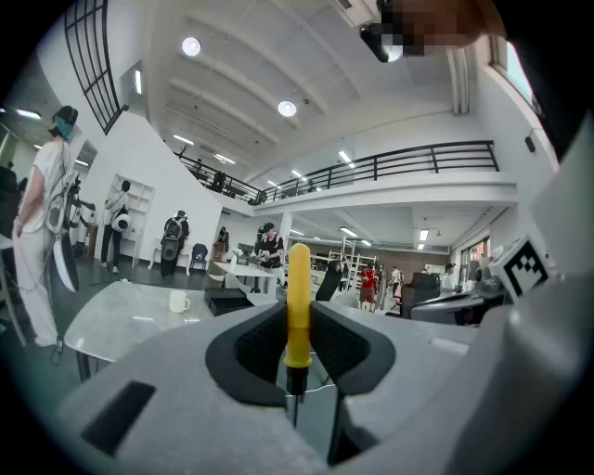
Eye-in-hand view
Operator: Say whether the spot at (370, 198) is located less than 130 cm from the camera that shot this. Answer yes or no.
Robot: No.
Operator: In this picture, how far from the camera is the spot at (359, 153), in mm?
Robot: 3444 mm.
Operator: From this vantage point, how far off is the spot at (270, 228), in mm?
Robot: 2542 mm.
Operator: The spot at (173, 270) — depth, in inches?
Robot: 100.9 in.
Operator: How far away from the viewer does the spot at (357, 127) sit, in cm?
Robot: 362.4 cm.
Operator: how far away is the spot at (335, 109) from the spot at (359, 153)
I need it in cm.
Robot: 257.3 cm.
